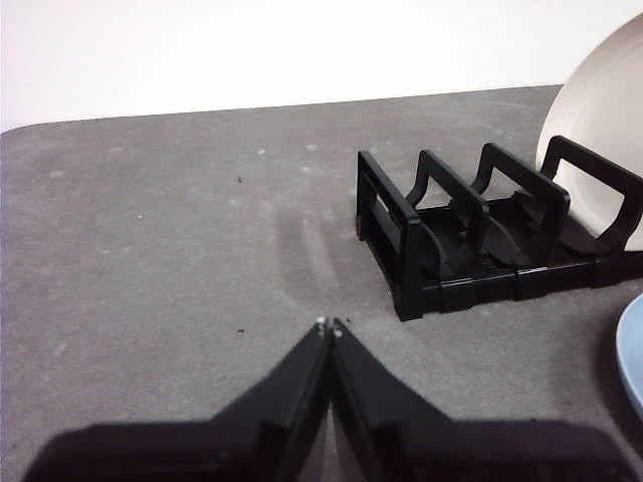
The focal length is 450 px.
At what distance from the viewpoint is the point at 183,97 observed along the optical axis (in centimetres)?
72.2

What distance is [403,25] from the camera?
0.728 metres

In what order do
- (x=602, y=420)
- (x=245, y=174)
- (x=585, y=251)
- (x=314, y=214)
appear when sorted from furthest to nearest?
1. (x=245, y=174)
2. (x=314, y=214)
3. (x=585, y=251)
4. (x=602, y=420)

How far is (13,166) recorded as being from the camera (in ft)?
1.802

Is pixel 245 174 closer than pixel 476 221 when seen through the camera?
No

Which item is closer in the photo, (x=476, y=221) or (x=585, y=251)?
(x=476, y=221)

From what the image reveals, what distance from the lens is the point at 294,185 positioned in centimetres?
49.2

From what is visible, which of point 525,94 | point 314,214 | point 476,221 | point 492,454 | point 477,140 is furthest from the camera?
point 525,94

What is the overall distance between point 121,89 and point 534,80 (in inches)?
27.59

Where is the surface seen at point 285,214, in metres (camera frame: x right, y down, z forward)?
(-0.041, -0.026, 0.436)

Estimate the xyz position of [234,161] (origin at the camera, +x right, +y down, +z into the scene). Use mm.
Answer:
(-114, -97, 550)

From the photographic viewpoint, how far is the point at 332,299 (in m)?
0.328

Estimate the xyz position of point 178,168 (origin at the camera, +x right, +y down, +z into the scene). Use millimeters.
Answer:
(-176, -86, 534)

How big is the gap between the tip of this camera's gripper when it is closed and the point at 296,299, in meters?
0.197

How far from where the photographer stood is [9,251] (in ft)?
1.269

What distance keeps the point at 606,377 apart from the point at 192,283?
27.9 centimetres

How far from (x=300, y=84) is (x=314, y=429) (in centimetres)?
71.3

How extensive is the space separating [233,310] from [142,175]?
277 millimetres

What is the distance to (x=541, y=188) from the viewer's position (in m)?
0.315

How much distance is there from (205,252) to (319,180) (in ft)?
0.559

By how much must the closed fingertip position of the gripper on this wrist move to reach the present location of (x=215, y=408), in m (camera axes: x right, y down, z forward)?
(-0.062, 0.064, 0.118)

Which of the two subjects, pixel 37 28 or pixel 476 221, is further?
pixel 37 28

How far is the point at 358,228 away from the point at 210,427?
344mm

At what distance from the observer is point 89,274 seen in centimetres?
35.6

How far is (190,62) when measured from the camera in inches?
27.46

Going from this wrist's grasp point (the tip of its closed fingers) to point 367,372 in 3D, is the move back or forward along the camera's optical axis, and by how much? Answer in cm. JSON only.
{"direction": "back", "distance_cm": 3.7}

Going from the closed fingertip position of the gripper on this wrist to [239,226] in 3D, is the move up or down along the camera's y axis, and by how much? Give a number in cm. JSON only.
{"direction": "up", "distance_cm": 4.1}
